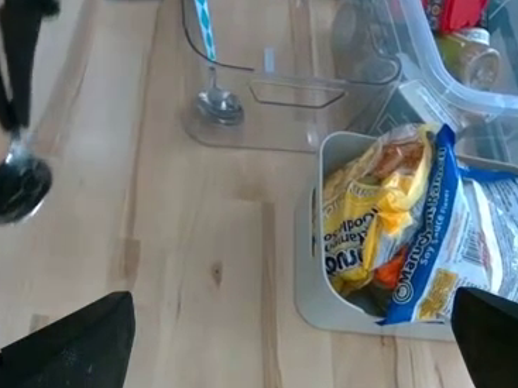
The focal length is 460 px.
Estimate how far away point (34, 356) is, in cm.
7.2
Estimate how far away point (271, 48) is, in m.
0.480
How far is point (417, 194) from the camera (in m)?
0.299
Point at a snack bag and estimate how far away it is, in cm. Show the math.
Position in the image: (374, 189)
Edge pixels: (347, 292), (387, 133)
Apparent span = √((387 - 347)² + (292 - 133)²) = 164 px
Real span ≈ 11.7 cm
Distance = focal length × real span / apparent span = 460 × 11.7 / 164 = 32.8 cm
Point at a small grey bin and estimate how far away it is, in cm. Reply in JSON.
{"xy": [328, 312], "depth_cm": 32.9}
